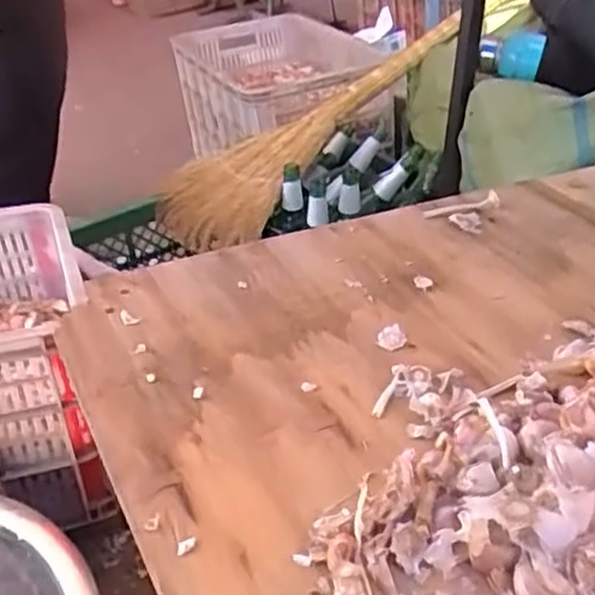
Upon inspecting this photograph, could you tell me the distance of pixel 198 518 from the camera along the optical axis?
0.426 m

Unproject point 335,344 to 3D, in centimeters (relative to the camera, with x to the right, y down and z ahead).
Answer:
(3.0, 3.8, 56.5)

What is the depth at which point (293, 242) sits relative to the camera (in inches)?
27.72

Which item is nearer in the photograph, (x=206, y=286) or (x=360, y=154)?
(x=206, y=286)

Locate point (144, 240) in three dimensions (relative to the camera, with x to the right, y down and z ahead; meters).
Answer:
(-0.256, -0.095, 1.243)

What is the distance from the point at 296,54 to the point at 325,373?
4.995ft

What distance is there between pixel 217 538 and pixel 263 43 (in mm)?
1674

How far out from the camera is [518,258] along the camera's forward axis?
2.191 ft

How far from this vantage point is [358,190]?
117.7cm

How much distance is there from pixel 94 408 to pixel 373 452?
0.194 m

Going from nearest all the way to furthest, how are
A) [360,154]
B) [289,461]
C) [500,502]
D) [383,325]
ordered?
1. [500,502]
2. [289,461]
3. [383,325]
4. [360,154]

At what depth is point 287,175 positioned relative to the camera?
3.761ft

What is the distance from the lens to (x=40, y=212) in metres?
1.002

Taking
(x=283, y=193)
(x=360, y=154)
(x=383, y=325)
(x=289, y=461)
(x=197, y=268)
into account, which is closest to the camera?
(x=289, y=461)

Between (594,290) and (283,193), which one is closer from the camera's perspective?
(594,290)

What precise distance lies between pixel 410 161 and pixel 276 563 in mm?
949

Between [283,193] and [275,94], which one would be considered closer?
[283,193]

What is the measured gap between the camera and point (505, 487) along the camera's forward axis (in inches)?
16.37

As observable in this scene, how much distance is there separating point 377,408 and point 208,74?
1.239 meters

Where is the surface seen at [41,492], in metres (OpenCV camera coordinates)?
(-0.304, 0.233, 0.871)

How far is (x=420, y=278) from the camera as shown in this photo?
63.7cm

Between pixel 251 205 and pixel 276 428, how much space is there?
0.727 metres

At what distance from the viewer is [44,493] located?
2.867 feet
